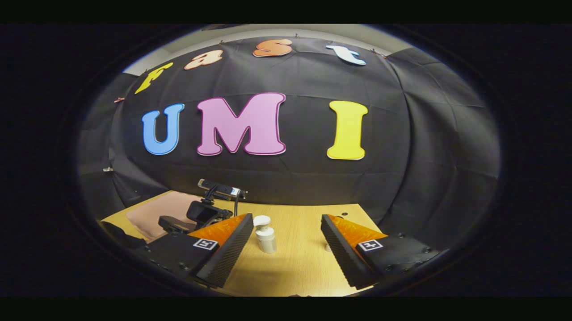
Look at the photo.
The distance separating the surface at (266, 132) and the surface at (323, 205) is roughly 43.6 centimetres.
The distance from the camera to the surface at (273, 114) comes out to 43.2 centimetres.
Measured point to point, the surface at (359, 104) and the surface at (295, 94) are 25.4 centimetres apart.
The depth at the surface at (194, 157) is 49.6 centimetres.
